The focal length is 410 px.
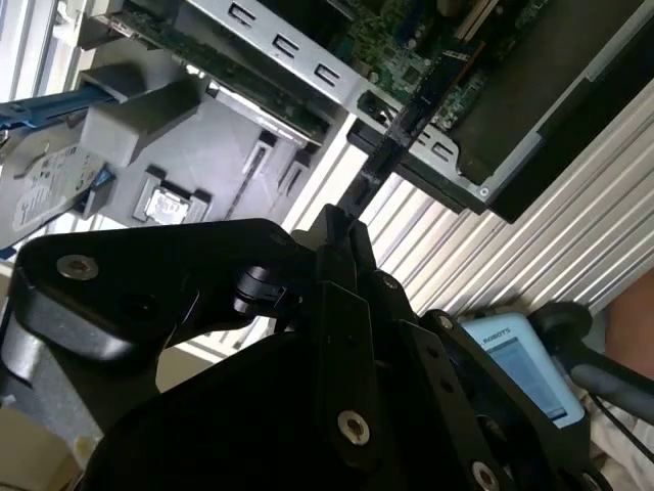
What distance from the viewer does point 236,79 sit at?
0.289 metres

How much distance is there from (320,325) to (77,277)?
4.5cm

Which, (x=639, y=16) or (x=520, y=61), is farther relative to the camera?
(x=520, y=61)

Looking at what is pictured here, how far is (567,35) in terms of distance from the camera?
267mm

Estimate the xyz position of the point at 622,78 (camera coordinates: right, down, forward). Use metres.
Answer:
(0.139, -0.078, 0.188)

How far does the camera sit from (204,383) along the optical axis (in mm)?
67

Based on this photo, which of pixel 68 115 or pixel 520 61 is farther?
pixel 520 61

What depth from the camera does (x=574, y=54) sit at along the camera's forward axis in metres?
0.250

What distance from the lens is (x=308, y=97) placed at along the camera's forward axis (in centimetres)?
33.5

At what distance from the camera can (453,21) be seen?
31.2cm

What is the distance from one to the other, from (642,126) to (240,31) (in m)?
0.377

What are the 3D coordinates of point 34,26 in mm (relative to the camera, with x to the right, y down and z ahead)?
(-239, -179, 328)

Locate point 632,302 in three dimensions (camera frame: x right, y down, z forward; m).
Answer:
(0.454, 0.085, 0.594)

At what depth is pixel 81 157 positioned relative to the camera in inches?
12.30

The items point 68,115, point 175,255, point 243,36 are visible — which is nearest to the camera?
point 175,255

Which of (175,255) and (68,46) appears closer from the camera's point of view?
(175,255)

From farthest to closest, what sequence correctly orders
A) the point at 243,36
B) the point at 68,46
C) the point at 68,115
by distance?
the point at 68,46 → the point at 68,115 → the point at 243,36

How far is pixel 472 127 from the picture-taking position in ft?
1.062

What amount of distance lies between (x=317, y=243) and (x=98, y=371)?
0.072 m

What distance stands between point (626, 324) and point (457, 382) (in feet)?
2.210

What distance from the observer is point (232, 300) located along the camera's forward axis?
103mm

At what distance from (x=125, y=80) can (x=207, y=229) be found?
298mm

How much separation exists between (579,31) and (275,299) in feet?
0.910
